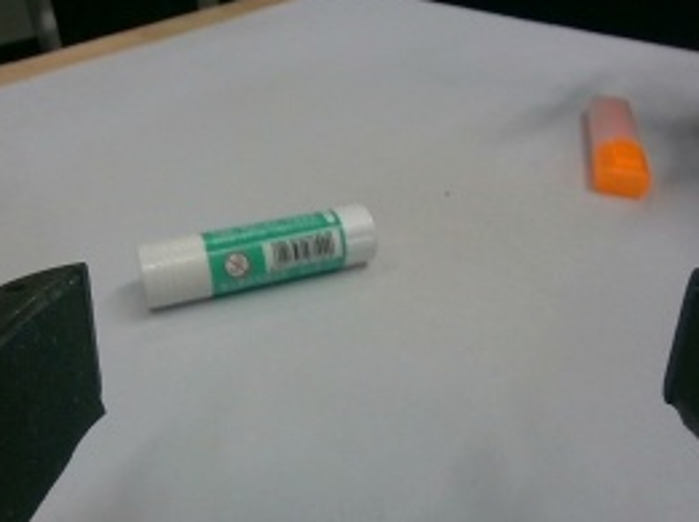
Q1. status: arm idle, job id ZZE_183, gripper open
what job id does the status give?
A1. The job id is ZZE_183.

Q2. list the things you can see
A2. A white and green tube, a small item with an orange end, a pale table surface and two dark gripper fingers.

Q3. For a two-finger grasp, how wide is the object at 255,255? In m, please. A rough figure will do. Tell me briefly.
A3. 0.02 m, roughly.

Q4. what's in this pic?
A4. A view from a gripper camera of a pale tabletop with a white tube with a green label lying on it and an orange-ended item further back.

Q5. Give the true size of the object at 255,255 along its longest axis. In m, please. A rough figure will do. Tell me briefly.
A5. Approximately 0.09 m.

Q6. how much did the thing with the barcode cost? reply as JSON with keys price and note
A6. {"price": null, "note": "can't tell the price from a photo"}

